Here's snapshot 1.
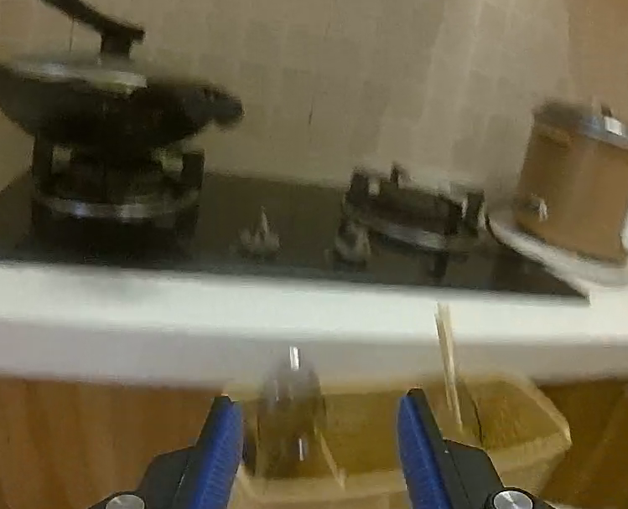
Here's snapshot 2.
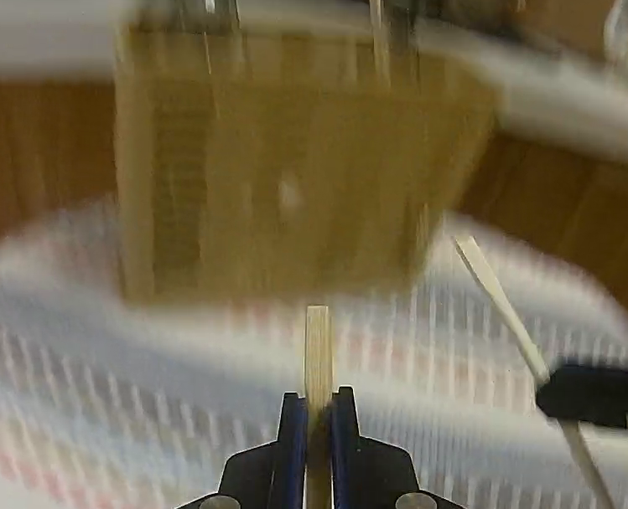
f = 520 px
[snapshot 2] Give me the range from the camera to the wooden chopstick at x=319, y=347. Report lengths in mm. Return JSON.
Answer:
{"value_mm": 138}
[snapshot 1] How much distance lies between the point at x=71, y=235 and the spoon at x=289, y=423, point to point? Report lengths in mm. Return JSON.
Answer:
{"value_mm": 337}
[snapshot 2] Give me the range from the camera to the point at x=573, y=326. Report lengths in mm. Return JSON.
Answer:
{"value_mm": 339}
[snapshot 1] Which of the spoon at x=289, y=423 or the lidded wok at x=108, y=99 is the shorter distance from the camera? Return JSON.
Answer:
{"value": "spoon"}
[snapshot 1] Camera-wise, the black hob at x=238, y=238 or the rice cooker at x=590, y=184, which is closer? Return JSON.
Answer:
{"value": "black hob"}
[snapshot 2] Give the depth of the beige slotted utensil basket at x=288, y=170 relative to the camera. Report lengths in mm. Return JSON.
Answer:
{"value_mm": 228}
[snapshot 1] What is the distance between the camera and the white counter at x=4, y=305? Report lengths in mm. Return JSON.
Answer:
{"value_mm": 339}
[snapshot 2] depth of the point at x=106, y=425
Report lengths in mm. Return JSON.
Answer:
{"value_mm": 214}
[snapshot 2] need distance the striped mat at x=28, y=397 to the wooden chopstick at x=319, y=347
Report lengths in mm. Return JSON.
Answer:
{"value_mm": 162}
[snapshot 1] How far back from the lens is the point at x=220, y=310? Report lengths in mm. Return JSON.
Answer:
{"value_mm": 405}
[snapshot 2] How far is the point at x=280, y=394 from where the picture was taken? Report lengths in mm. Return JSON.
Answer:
{"value_mm": 249}
